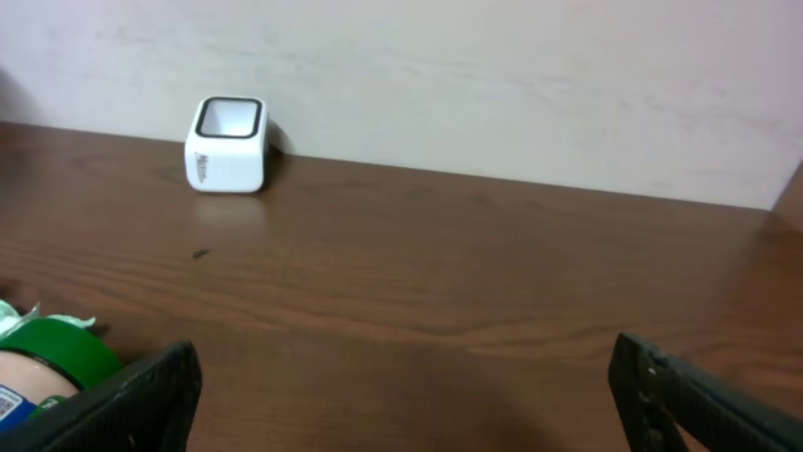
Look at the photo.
If only the left half of the picture were kept, would the scanner at (227, 145) be cropped out?
no
A robot must reject the incorrect claim about distance to the camera. Which does it reject: the scanner at (227, 145) is nearer or the jar at (50, 358) is nearer?
the scanner is nearer
